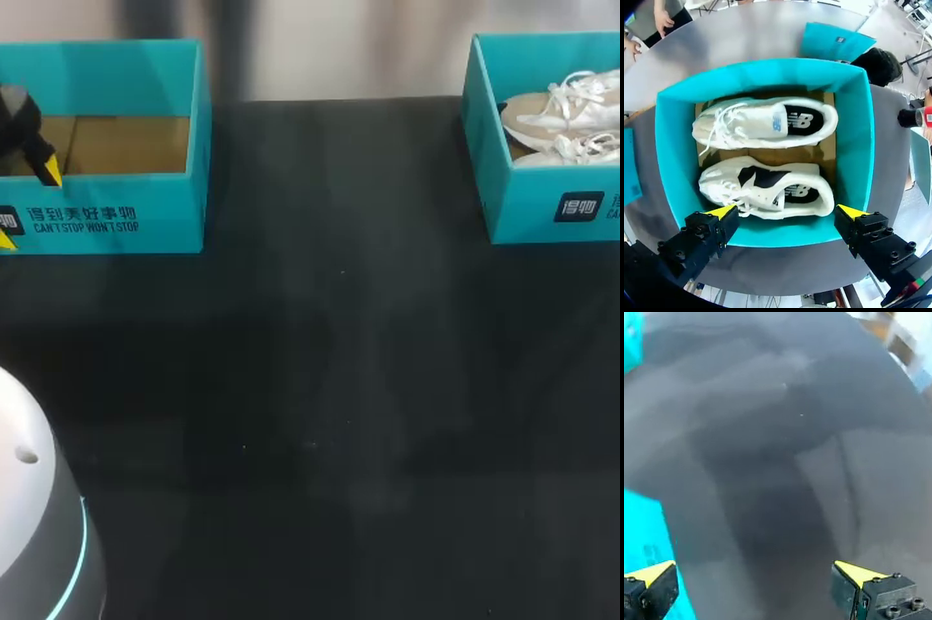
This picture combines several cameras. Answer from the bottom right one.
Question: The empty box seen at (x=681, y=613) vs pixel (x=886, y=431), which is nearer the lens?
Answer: Pretty sure it's the empty box seen at (x=681, y=613).

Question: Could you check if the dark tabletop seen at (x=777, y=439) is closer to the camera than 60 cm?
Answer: yes

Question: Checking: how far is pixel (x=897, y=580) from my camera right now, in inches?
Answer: 2.8 in, roughly.

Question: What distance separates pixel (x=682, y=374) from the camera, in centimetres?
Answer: I'd say 44.0 cm.

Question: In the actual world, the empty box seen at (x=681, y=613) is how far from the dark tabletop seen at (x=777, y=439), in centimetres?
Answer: Straight line: 34.0 cm.

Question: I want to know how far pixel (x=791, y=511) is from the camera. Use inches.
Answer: The camera is 13.7 in from pixel (x=791, y=511).

